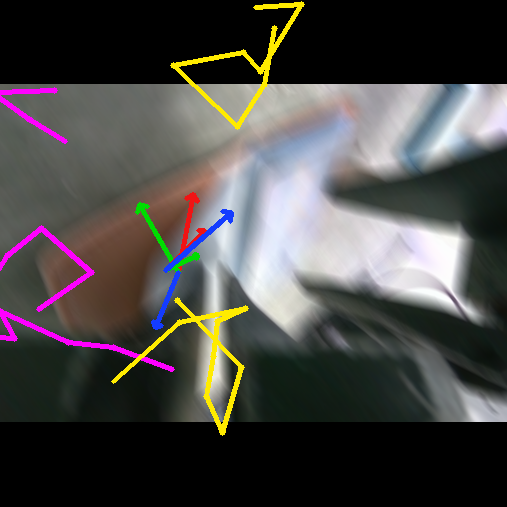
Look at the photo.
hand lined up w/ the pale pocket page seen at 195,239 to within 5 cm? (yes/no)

yes

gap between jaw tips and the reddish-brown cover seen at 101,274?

5.7 cm

